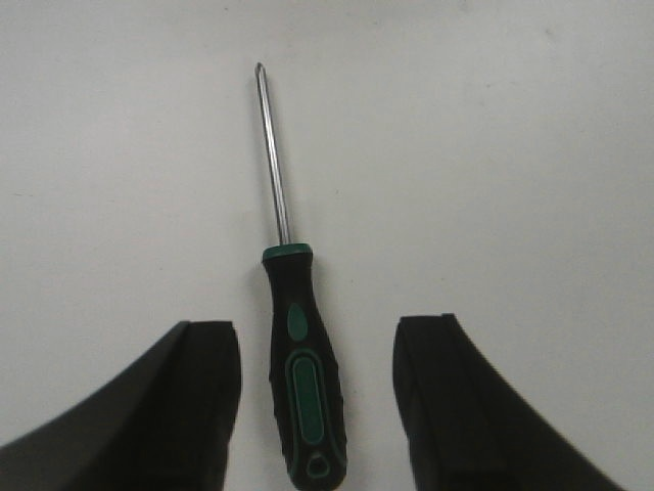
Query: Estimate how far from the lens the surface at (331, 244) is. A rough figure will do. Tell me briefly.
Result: About 27 cm.
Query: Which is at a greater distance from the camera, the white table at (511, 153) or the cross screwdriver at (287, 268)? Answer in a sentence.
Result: The white table is further.
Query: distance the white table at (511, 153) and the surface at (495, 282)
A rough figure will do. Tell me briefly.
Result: Roughly 7 cm.
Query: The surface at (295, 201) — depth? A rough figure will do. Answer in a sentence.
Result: It's about 28 cm away.
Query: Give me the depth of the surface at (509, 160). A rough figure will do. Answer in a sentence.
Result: I'd estimate 28 cm.
